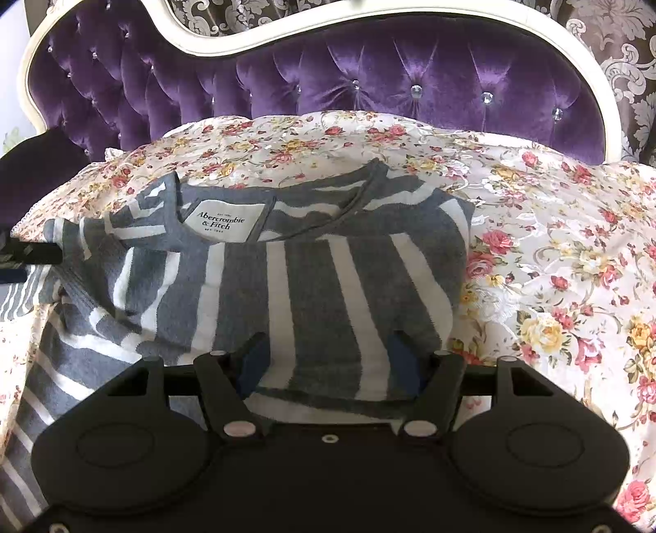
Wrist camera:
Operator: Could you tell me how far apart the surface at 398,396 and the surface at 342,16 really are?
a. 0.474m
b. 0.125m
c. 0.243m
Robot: a
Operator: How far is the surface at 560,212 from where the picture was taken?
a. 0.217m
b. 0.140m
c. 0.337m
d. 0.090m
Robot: a
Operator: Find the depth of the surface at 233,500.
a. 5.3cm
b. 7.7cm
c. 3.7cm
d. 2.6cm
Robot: c
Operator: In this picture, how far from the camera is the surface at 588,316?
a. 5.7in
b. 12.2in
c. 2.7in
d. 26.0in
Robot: a
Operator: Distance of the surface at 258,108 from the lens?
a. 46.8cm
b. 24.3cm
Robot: a
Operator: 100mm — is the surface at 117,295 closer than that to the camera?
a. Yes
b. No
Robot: b
